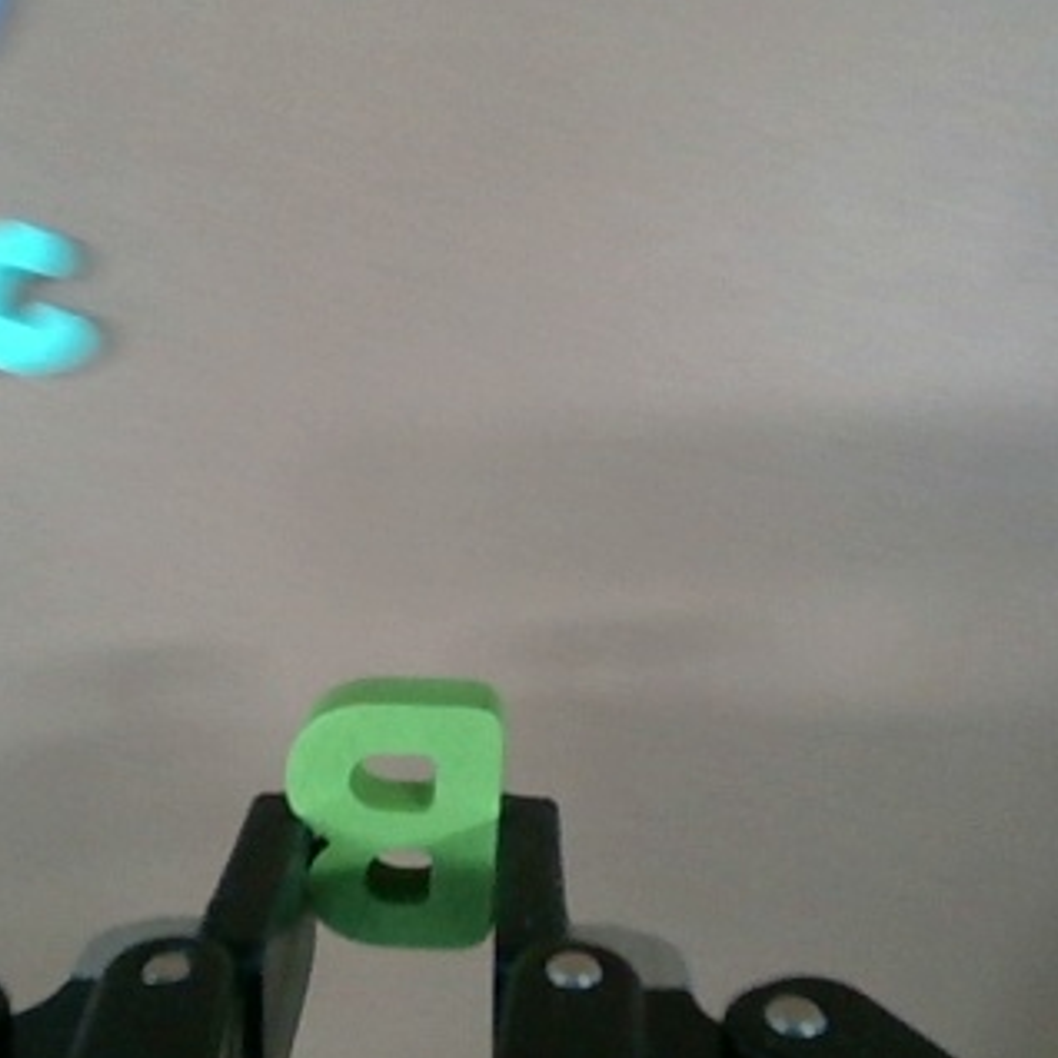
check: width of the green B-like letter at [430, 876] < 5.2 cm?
Yes.
